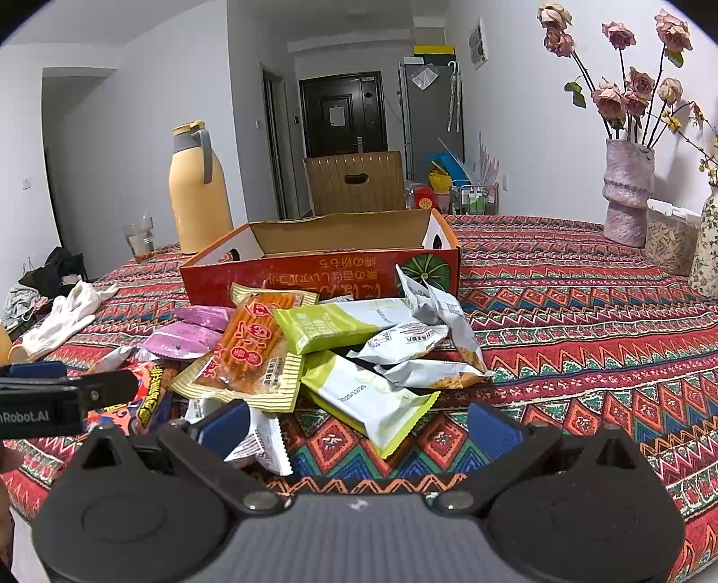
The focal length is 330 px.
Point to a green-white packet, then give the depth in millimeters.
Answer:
(364, 395), 220 millimeters

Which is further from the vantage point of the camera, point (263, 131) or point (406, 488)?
point (263, 131)

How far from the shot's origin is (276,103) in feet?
11.167

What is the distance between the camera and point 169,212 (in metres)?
2.751

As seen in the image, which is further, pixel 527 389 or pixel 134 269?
pixel 134 269

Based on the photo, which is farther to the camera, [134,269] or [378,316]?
[134,269]

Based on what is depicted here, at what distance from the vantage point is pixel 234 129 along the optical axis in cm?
237.1

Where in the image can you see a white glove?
(67, 318)

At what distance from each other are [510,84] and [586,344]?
5.895 feet

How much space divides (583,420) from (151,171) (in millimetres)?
3562

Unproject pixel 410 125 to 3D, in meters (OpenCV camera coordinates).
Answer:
(0.460, -1.831, 2.665)

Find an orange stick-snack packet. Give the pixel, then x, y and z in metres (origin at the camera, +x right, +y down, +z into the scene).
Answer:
[251, 354], at (-0.085, 0.024, 0.253)

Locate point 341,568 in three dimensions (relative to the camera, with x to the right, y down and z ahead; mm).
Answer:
(-3, 36, 40)

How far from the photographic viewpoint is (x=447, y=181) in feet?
8.175

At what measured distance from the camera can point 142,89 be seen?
208.1cm

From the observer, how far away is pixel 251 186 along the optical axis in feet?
9.328

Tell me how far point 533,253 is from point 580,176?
2.503 feet

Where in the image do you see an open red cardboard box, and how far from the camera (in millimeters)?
[314, 273], 348 millimeters

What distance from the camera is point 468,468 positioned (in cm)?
17.6

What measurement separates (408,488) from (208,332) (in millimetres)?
230

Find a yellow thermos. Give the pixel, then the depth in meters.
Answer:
(198, 188), 0.631 meters

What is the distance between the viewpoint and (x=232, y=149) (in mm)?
2462
